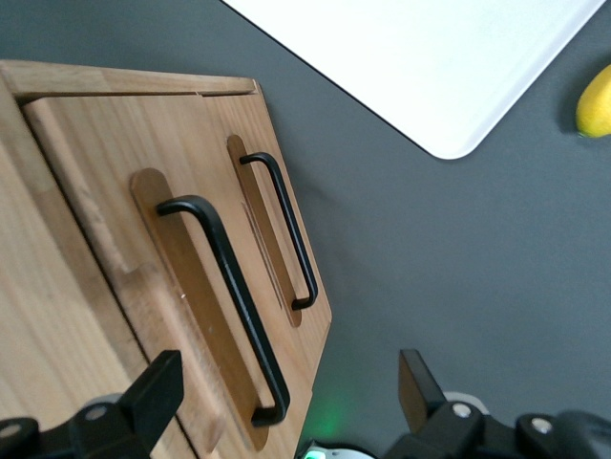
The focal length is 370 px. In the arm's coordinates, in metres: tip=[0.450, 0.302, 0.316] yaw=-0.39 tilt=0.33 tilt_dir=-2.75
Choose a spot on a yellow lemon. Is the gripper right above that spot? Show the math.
Yellow lemon: pixel (593, 117)
Going straight down, the gripper lands at: (365, 179)
Error right in the picture ~ 0.220 m
Error up in the picture ~ 0.076 m
Picture right, in the arm's axes = (cos(yaw), sin(yaw)) = (cos(-0.39), sin(-0.39)) = (0.925, -0.380)
Picture up, in the arm's axes = (-sin(yaw), cos(yaw)) = (0.380, 0.925)
Move = error right * picture right + error up * picture up = 0.220 * (0.925, -0.380) + 0.076 * (0.380, 0.925) = (0.232, -0.013) m
New position = tip + move = (0.450, 0.302) + (0.232, -0.013) = (0.682, 0.289) m
Length of the move = sqrt(0.232**2 + (-0.013)**2) = 0.232 m
Lined up (within 0.02 m)? 0.232 >= 0.02, so no
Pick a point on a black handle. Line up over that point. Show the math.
Black handle: pixel (194, 205)
Going straight down, the gripper lands at: (365, 179)
Error right in the picture ~ -0.072 m
Error up in the picture ~ 0.045 m, after correcting for the viewing angle (in raw pixels, the point is below the landing spot)
Picture right, in the arm's axes = (cos(yaw), sin(yaw)) = (cos(-0.39), sin(-0.39)) = (0.925, -0.380)
Picture up, in the arm's axes = (-sin(yaw), cos(yaw)) = (0.380, 0.925)
Move = error right * picture right + error up * picture up = -0.072 * (0.925, -0.380) + 0.045 * (0.380, 0.925) = (-0.049, 0.069) m
New position = tip + move = (0.450, 0.302) + (-0.049, 0.069) = (0.401, 0.371) m
Length of the move = sqrt((-0.049)**2 + 0.069**2) = 0.085 m
Lined up before the move (within 0.02 m)? 0.085 >= 0.02, so no
